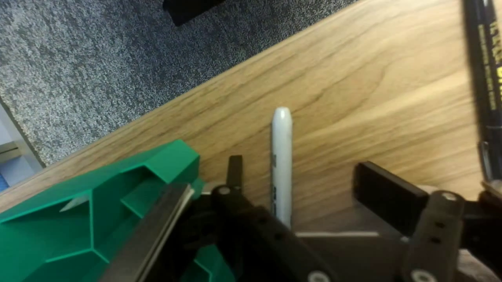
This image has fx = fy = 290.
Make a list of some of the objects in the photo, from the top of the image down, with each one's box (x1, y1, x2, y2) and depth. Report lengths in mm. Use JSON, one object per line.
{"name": "black marker", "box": [463, 0, 502, 183], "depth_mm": 136}
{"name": "white marker", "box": [271, 107, 293, 229], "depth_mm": 159}

